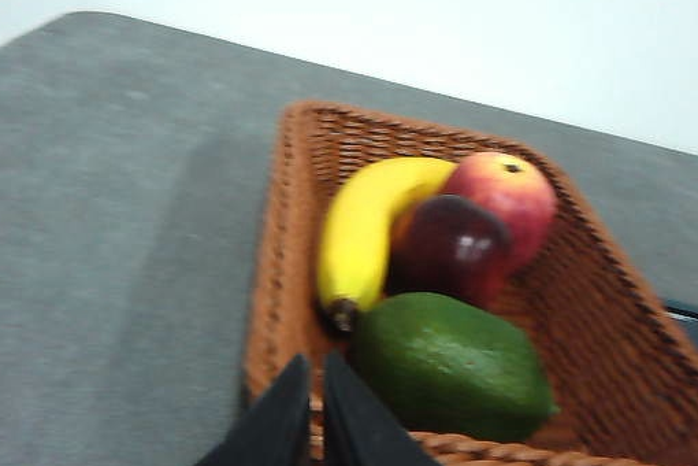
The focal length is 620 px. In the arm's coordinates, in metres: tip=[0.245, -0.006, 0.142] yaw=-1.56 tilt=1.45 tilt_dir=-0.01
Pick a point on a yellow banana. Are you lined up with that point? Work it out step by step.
Yellow banana: pixel (378, 193)
Spot straight below the gripper: below the image
Error right in the image ≈ 0.047 m
Error up in the image ≈ 0.230 m
Image right, in the arm's axes = (cos(yaw), sin(yaw)) = (cos(-1.56), sin(-1.56)) = (0.011, -1.000)
Image up, in the arm's axes = (-sin(yaw), cos(yaw)) = (1.000, 0.011)
Move = error right × image right + error up × image up = 0.047 × (0.011, -1.000) + 0.230 × (1.000, 0.011) = (0.231, -0.044) m
Target = tip + move = (0.245, -0.006) + (0.231, -0.044) = (0.476, -0.050) m
Distance to move = √(0.231² + (-0.044)²) = 0.235 m
Lined up (within 0.02 m)? 0.235 ≥ 0.02, so no
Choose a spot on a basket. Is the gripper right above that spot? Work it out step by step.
Basket: pixel (645, 437)
Spot straight below the gripper: below the image
Error right in the image ≈ 0.160 m
Error up in the image ≈ 0.097 m
Image right, in the arm's axes = (cos(yaw), sin(yaw)) = (cos(-1.56), sin(-1.56)) = (0.011, -1.000)
Image up, in the arm's axes = (-sin(yaw), cos(yaw)) = (1.000, 0.011)
Move = error right × image right + error up × image up = 0.160 × (0.011, -1.000) + 0.097 × (1.000, 0.011) = (0.099, -0.159) m
Target = tip + move = (0.245, -0.006) + (0.099, -0.159) = (0.344, -0.165) m
Distance to move = √(0.099² + (-0.159)²) = 0.187 m
Lined up (within 0.02 m)? 0.187 ≥ 0.02, so no
